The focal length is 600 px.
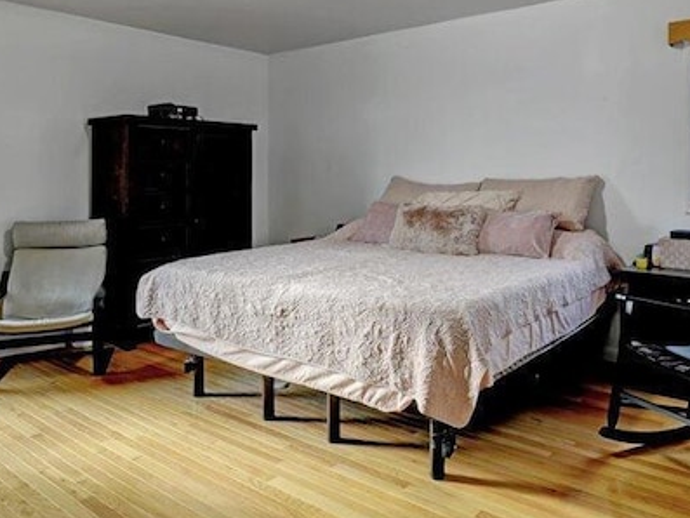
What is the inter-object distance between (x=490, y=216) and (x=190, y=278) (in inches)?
73.4

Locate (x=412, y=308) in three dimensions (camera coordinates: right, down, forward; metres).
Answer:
(0.27, 0.19, 2.36)

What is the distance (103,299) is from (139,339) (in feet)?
2.51

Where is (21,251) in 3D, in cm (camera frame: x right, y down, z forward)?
(-216, -7, 424)

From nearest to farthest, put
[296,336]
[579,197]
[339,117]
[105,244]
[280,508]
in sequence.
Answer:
[280,508] < [296,336] < [579,197] < [105,244] < [339,117]

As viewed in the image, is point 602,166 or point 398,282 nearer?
point 398,282

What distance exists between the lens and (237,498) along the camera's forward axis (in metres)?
2.41

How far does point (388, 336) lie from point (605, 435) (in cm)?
118

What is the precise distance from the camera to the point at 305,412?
10.5 feet

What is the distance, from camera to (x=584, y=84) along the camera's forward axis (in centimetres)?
384

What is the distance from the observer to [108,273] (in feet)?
14.8

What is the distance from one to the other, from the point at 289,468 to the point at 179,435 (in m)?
0.67

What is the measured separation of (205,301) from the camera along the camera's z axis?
3.14 m

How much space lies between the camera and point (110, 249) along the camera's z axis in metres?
4.52

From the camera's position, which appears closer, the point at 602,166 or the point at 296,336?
the point at 296,336

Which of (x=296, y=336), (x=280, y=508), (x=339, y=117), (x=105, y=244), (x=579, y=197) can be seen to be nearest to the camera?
(x=280, y=508)

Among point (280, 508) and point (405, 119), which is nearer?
point (280, 508)

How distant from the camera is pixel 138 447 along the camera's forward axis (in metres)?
2.88

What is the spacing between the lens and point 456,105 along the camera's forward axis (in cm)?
453

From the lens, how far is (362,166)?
5.25 m

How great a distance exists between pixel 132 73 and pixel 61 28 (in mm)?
610

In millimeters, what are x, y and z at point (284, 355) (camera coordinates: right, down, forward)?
(-269, 431, 2813)

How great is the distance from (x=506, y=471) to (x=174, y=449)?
4.81ft
